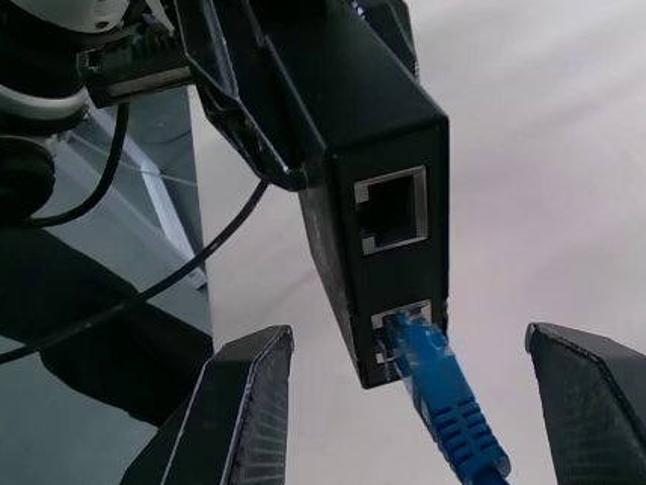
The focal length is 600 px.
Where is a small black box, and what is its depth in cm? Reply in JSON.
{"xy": [373, 207], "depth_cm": 9.6}
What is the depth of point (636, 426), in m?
0.065
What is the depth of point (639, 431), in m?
0.065
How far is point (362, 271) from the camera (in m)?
0.104
